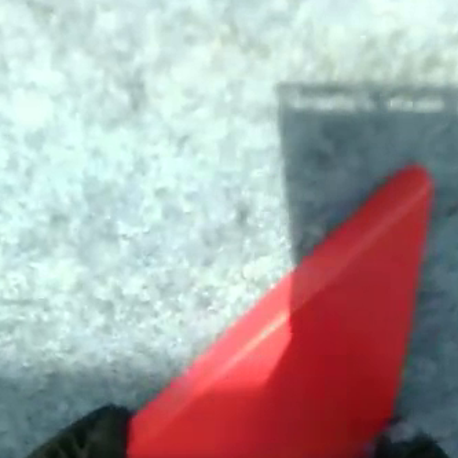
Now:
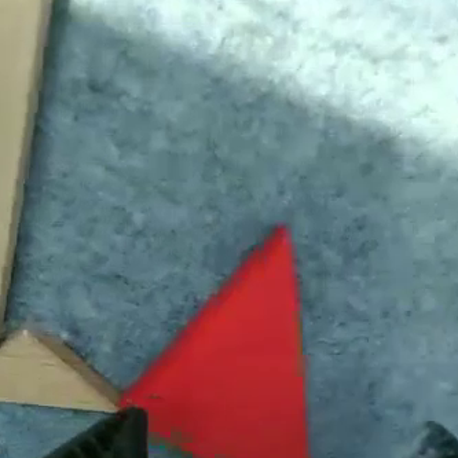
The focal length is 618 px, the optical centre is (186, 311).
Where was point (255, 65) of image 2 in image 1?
[23, 360]
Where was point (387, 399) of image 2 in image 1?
out of view
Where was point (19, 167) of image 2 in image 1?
out of view
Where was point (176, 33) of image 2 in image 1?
out of view
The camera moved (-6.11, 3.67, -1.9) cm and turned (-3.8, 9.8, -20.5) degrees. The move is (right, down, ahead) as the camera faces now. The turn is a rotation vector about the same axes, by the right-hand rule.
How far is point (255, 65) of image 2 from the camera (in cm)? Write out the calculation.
Same point in image 1: (23, 360)
Lens distortion: small
Without the rotation = (23, 360) rotated by (3.8, -9.8, 20.5) degrees = (-94, 238)
Disparity in x = -94 − 255 = -349 px
Pixels from centre = -94 − 186 = -280 px
Depth = (focal length × move right − pixels from centre × move ahead) / disparity = (618 × (-6.11) − (-280) × (-1.9)) / (-349) = (-3775.98 − 532) / (-349) = -4307.98 / (-349) = 12.3 cm
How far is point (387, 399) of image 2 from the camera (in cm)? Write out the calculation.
Same point in image 1: out of view, so can't triangulate
Depth ≈ 17.1 cm
